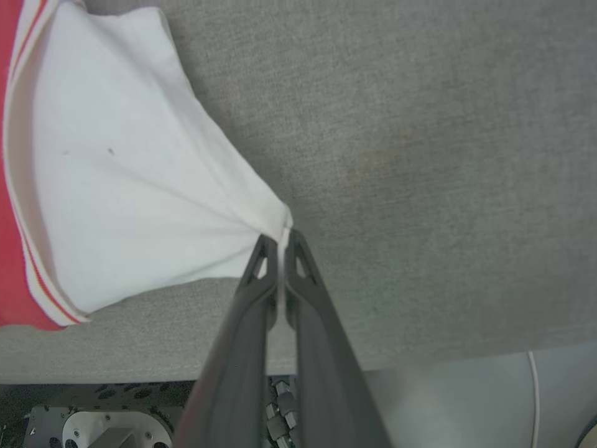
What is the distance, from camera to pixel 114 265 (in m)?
0.15

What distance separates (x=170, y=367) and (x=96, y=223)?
3.42 inches

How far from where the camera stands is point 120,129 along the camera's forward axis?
0.13 m

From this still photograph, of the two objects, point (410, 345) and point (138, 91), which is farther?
point (410, 345)

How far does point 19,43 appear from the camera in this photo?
12.8 centimetres

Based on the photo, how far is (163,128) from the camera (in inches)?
4.93

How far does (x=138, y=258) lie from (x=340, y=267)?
100mm

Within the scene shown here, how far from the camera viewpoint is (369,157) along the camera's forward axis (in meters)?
0.14

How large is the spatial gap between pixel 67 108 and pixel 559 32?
0.722ft

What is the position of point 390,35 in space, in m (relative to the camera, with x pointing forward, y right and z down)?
(0.129, 0.039, -0.080)

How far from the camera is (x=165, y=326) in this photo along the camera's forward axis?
0.515 feet

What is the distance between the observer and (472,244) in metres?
0.14

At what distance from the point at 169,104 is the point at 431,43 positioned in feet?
0.37

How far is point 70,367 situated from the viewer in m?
0.17

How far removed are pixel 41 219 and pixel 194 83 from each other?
10.8cm

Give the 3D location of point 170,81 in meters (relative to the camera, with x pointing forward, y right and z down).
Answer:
(0.133, -0.058, -0.065)

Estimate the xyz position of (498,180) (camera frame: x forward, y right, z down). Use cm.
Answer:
(13.4, 8.6, -1.9)

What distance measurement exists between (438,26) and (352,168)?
0.223 feet

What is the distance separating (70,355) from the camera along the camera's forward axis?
16.5 centimetres
